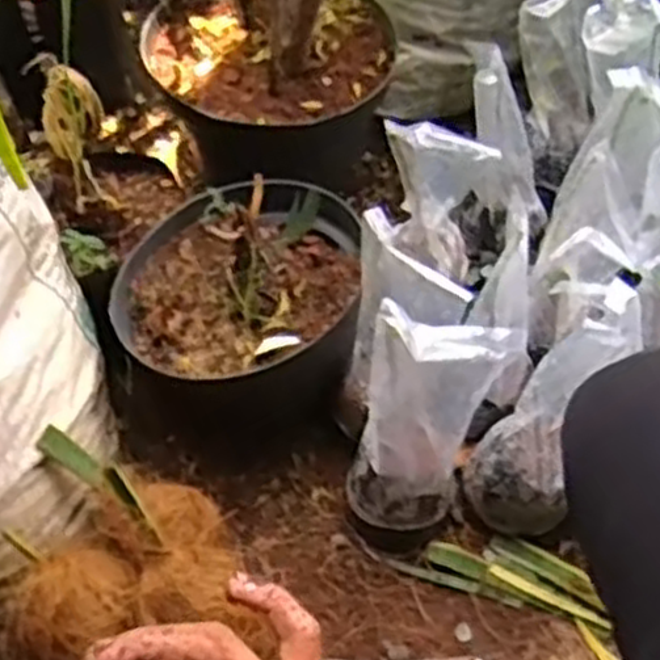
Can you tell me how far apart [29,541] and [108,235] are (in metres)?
0.314

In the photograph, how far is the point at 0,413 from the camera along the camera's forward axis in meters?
0.787

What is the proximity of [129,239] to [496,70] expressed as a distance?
392 millimetres

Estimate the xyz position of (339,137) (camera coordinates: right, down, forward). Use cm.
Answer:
(1.2, -23.0, 117.4)

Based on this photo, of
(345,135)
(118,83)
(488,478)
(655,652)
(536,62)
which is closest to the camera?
(655,652)

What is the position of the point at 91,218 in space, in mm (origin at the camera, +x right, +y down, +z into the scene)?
(-232, -108, 962)

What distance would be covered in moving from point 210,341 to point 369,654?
314mm

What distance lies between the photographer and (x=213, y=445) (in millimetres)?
955

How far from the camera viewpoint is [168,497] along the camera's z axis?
82.8 cm

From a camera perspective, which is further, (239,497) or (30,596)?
(239,497)

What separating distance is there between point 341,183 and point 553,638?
62.2 centimetres

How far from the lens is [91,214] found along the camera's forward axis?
96.4 cm

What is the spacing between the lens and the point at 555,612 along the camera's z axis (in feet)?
2.690

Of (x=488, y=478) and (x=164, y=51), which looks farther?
(x=164, y=51)

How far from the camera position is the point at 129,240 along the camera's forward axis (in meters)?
0.979

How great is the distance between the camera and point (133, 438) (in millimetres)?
969

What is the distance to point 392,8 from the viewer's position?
119.4cm

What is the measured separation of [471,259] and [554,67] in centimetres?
23.8

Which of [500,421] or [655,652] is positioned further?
[500,421]

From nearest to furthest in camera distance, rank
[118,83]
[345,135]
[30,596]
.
1. [30,596]
2. [345,135]
3. [118,83]

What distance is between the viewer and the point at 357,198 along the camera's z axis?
4.008ft

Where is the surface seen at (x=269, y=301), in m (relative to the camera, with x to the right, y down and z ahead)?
(-0.056, -0.026, 0.903)

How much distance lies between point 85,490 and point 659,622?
20.67 inches
